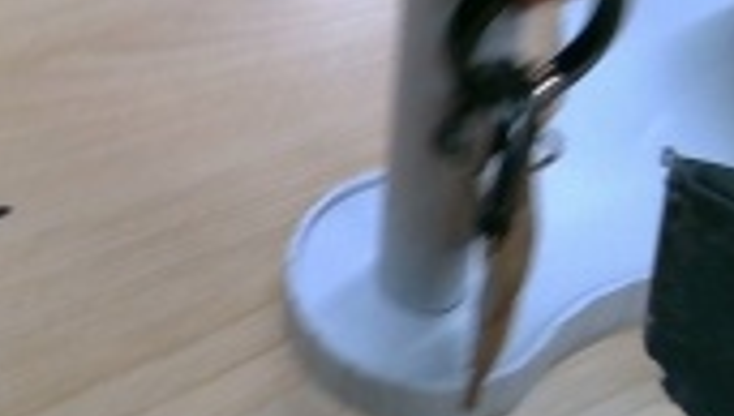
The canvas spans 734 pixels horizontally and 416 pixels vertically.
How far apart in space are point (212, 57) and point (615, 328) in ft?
0.421

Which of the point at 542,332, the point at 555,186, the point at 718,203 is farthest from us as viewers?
the point at 555,186

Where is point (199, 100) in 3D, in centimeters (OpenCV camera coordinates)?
(-4.6, -2.9, 25.0)

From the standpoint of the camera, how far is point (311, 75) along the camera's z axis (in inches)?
10.26

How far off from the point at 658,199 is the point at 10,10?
0.616ft

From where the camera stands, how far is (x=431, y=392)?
186 mm

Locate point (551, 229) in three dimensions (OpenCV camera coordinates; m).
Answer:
(0.040, 0.004, 0.215)

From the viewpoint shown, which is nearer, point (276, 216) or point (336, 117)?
point (276, 216)

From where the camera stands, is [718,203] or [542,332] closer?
[718,203]

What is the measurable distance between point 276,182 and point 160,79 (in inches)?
1.96

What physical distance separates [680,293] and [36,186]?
0.171 m

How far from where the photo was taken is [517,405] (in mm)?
200

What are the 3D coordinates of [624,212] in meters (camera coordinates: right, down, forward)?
(0.056, 0.001, 0.221)

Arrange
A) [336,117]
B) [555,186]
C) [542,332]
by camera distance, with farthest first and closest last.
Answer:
[336,117]
[555,186]
[542,332]

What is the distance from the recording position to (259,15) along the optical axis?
0.275 meters

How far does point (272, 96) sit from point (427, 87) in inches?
4.10

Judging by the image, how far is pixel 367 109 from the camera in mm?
253

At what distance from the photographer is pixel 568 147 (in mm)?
233

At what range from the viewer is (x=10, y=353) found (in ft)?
0.641

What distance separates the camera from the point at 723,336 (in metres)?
0.094

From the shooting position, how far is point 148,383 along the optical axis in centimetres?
19.4
